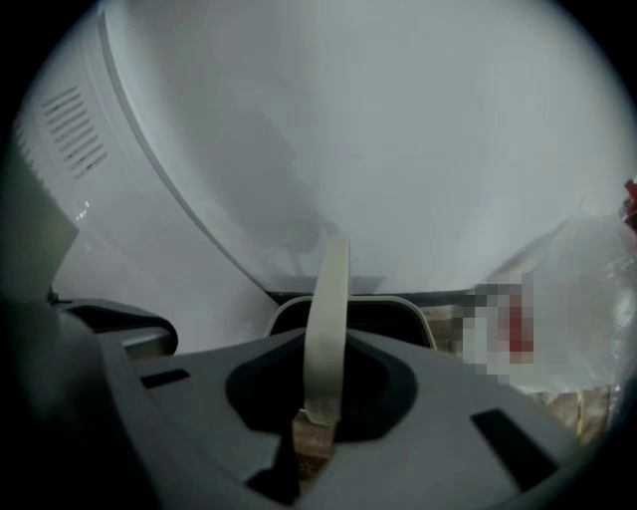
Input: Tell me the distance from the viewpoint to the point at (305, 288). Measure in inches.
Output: It's 15.5 inches away.
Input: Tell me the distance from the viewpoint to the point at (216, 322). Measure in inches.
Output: It's 10.0 inches away.
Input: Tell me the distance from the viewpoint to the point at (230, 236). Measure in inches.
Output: It's 10.0 inches away.
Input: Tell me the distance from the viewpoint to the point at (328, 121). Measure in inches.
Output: It's 4.3 inches away.
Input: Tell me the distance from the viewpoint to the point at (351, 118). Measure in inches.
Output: It's 4.1 inches away.
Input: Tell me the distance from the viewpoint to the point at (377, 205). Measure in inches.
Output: It's 6.9 inches away.
